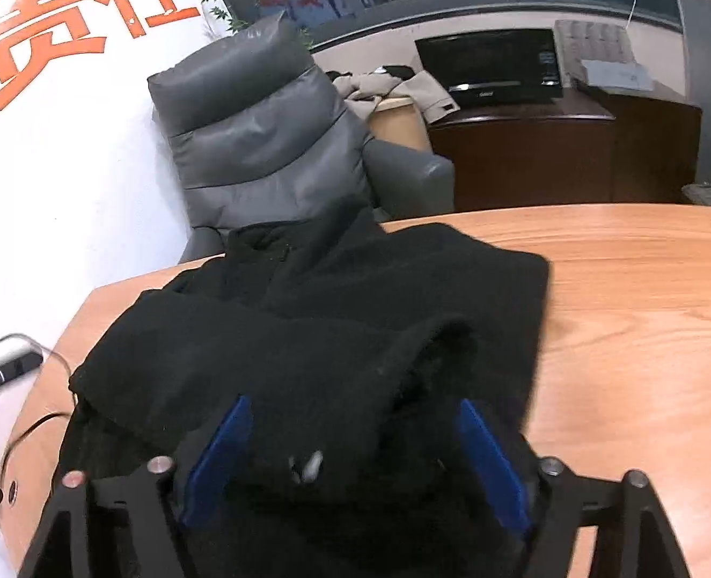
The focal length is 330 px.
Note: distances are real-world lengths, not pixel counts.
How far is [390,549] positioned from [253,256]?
0.37 metres

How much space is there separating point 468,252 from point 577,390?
0.481ft

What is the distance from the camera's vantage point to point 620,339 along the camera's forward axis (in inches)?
7.79

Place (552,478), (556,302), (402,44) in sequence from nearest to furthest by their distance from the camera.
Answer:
(552,478) < (556,302) < (402,44)

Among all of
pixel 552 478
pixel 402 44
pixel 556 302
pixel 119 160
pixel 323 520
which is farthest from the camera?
pixel 402 44

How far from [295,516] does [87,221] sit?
989 millimetres

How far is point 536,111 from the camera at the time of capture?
905mm

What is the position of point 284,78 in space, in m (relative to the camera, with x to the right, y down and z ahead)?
(-0.217, -0.649, 0.850)

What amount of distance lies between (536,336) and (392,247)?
0.16 meters

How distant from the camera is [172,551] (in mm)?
41

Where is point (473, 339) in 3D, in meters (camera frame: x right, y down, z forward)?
(0.080, 0.034, 0.213)

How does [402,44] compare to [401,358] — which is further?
[402,44]

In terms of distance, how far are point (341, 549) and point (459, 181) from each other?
1.20 m

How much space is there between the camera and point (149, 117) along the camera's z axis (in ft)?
2.94

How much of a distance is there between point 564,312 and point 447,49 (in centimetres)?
112.4

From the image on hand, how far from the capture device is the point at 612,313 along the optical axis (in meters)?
0.22

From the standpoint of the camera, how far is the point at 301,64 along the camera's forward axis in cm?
86.2

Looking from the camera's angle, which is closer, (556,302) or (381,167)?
(556,302)

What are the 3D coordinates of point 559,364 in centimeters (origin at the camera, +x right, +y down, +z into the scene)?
(15.3, 5.4, 21.0)

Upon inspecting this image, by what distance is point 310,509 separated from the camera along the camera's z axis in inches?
7.01

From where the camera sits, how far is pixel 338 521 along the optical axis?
0.17 metres

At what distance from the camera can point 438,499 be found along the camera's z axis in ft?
0.53

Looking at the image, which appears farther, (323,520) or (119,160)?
(119,160)
